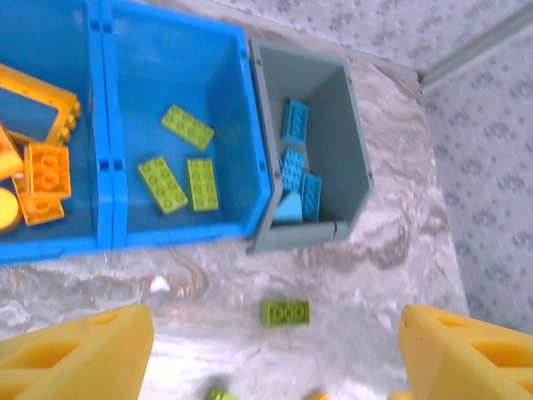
tool tip to the orange lego seen at 47,172, distance please
Tell me briefly.
=> 30 centimeters.
gripper pushed 20 centimeters where it points... still short of the blue bin seen at 167,58?
=> Yes
left or right to line up w/ the blue bin seen at 167,58? Tell me briefly.
=> The blue bin seen at 167,58? left.
Sideways distance, fingertips to the lime green lego seen at 191,129? Tell me briefly.
=> From here, 11 centimeters to the left.
Which vertical adjustment, up or down in the camera picture, aims the jaws straight at the blue bin seen at 167,58? Answer in a sentence.
=> The answer is up.
How much reach is still needed along the approach axis to get level with the lime green lego seen at 191,129? Tell me briefly.
=> Close to 36 centimeters.
